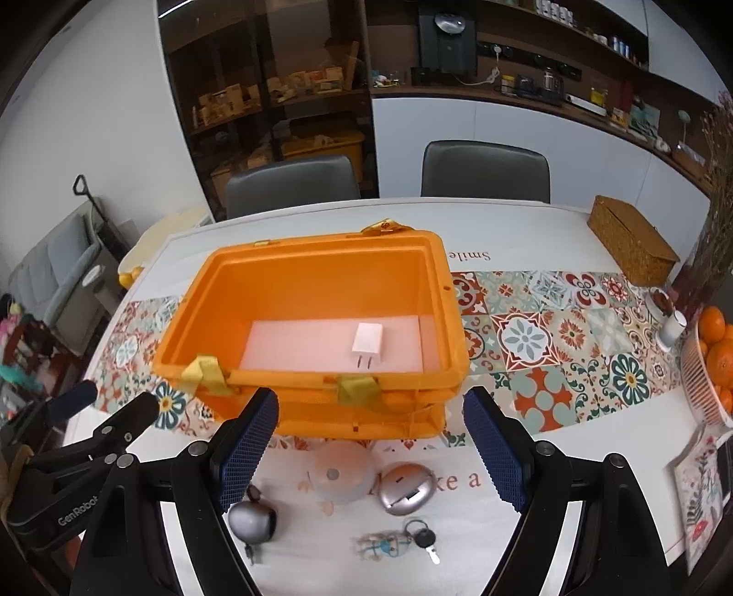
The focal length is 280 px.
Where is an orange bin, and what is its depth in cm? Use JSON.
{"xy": [440, 321], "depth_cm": 24.2}
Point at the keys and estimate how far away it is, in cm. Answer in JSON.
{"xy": [424, 539], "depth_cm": 22.1}
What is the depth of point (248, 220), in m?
0.680
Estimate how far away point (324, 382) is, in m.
0.199
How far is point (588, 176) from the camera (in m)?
0.949
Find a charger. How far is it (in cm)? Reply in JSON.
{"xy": [367, 342], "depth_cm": 35.3}
